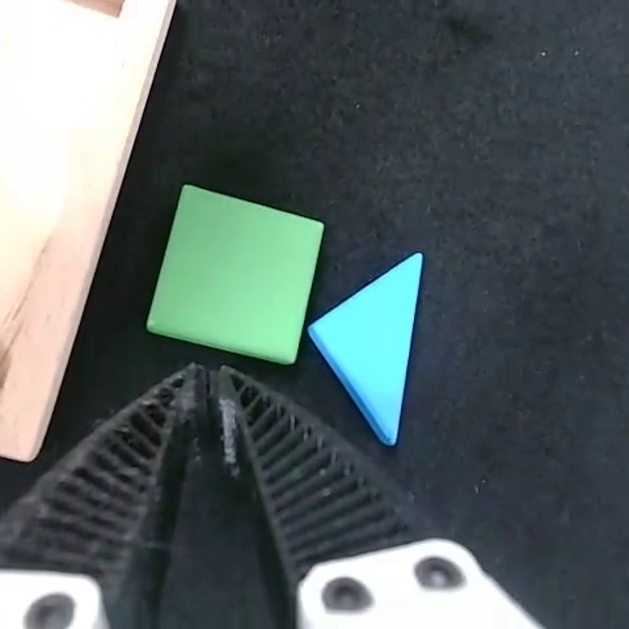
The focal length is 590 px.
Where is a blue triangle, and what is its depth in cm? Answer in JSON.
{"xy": [374, 341], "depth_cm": 14.9}
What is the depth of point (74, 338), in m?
0.144
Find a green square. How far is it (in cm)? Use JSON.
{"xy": [237, 274], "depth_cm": 14.5}
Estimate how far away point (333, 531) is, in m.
0.086
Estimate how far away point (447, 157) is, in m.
0.167
